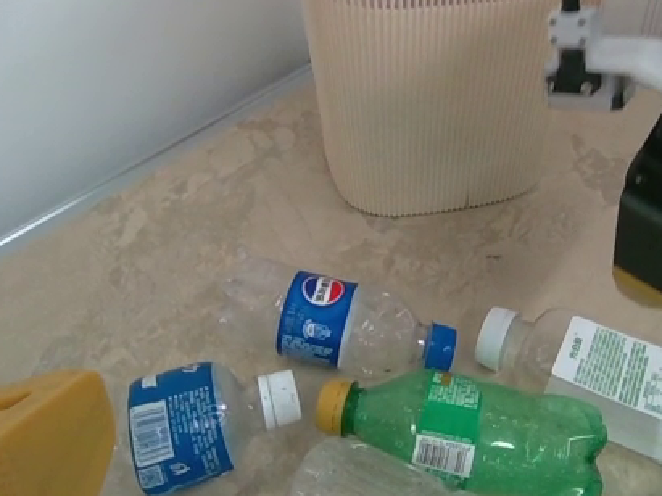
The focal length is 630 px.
(1) Give me a length estimate for the green bottle at 488,438. Measure in cm. No need to be exact. Just the number.
Solution: 16
(2) the green bottle at 488,438 how wide
Measure in cm. No need to be exact. Just the number.
Solution: 5
(3) How far away does the green bottle at 488,438 sit from the point where this was shot (cm)? No need to be exact. Just the number.
Solution: 33
